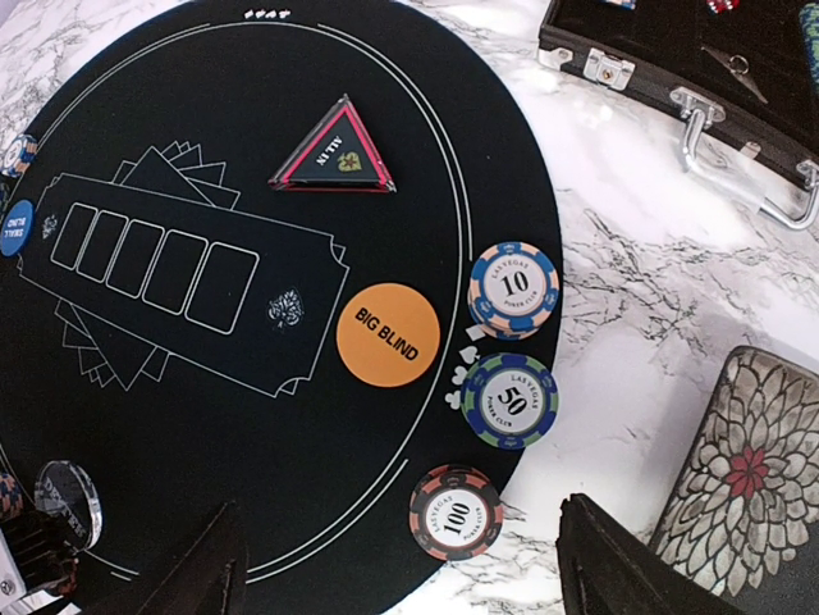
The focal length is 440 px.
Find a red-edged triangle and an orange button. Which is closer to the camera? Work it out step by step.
Red-edged triangle: pixel (337, 159), depth ≈ 22.8 cm
Orange button: pixel (388, 336), depth ≈ 20.5 cm
Depths: 20.5 < 22.8
Answer: orange button
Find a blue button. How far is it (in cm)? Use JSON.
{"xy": [18, 224], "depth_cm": 26.0}
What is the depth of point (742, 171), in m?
0.206
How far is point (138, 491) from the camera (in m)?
0.206
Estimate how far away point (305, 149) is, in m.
0.231
